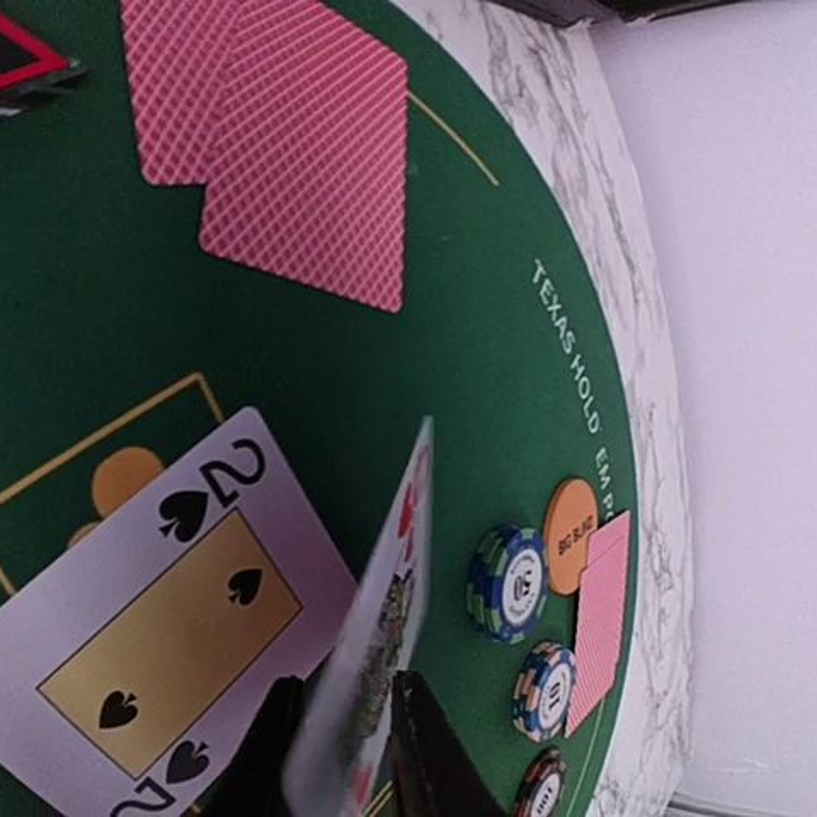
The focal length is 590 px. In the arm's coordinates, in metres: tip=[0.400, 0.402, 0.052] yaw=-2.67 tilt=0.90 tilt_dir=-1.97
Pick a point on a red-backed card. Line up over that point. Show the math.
Red-backed card: pixel (307, 194)
Going straight down, the gripper lands at: (236, 652)
Error right in the picture ≈ 0.019 m
Error up in the picture ≈ 0.107 m
Picture right, in the arm's axes = (cos(yaw), sin(yaw)) = (cos(-2.67), sin(-2.67)) = (-0.891, -0.454)
Picture up, in the arm's axes = (-sin(yaw), cos(yaw)) = (0.454, -0.891)
Move = error right · picture right + error up · picture up = 0.019 · (-0.891, -0.454) + 0.107 · (0.454, -0.891) = (0.032, -0.104) m
New position = tip + move = (0.400, 0.402) + (0.032, -0.104) = (0.432, 0.298) m
Distance to move = √(0.032² + (-0.104)²) = 0.109 m
Lined up to begin with (within 0.02 m)? 0.109 ≥ 0.02, so no
